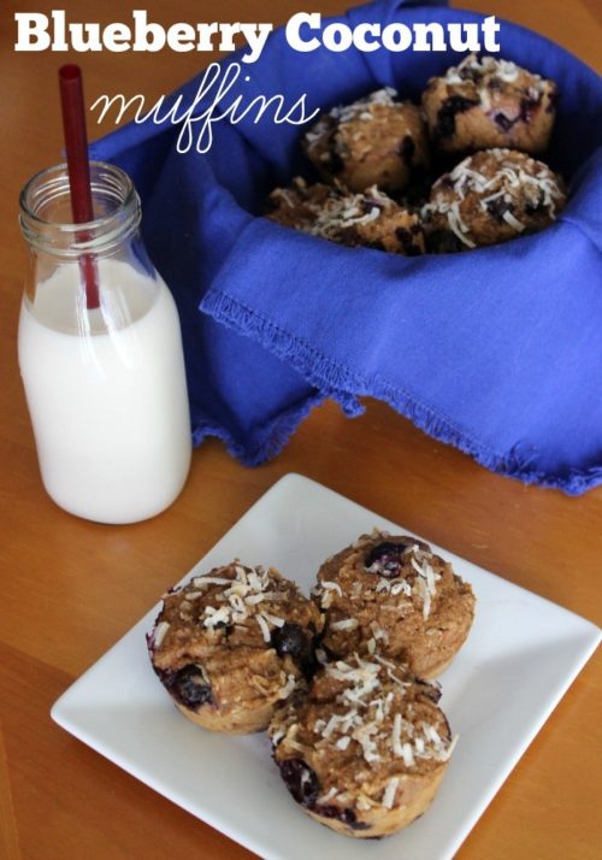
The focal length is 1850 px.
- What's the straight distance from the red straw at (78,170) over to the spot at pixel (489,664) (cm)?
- About 23.2 cm
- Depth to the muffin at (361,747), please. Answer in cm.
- About 60.3 cm
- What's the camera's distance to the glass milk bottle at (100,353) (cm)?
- About 67.8 cm
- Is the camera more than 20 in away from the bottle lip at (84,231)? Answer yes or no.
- Yes
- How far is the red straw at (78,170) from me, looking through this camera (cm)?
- About 63.0 cm
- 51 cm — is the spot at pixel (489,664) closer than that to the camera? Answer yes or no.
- No
